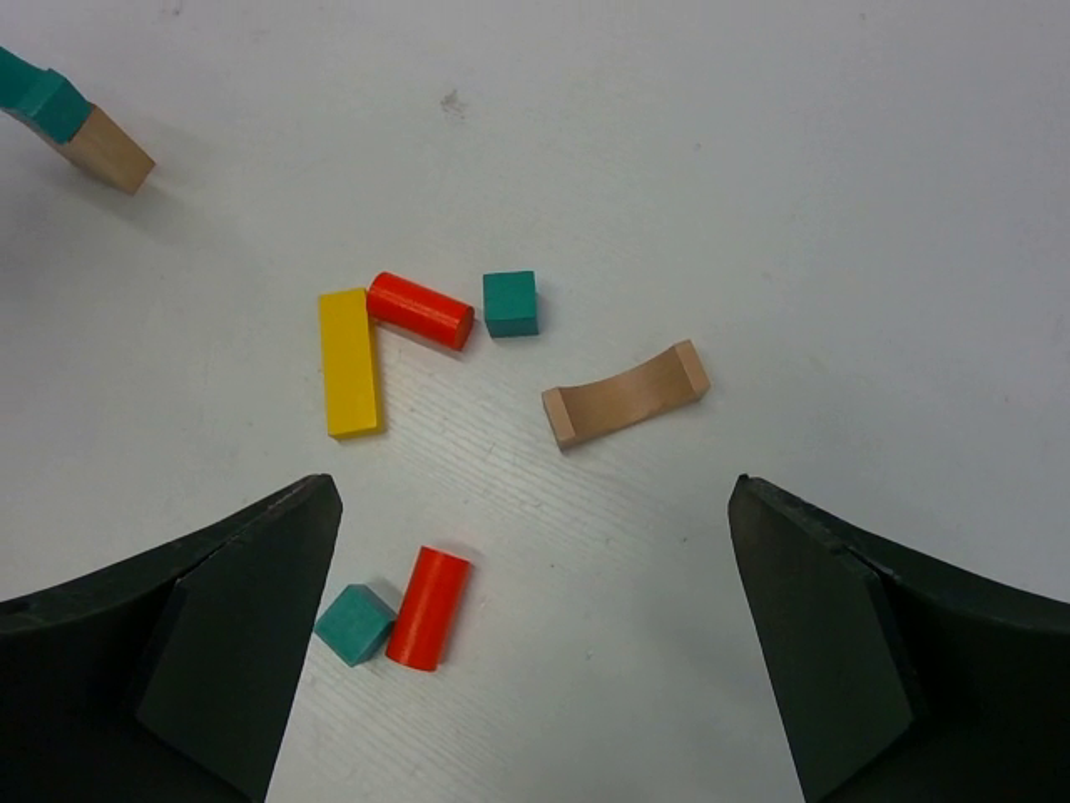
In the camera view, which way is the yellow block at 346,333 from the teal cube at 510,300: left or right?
Left.
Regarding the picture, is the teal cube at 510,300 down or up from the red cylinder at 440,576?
Up.
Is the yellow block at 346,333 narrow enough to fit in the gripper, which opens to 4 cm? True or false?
True.
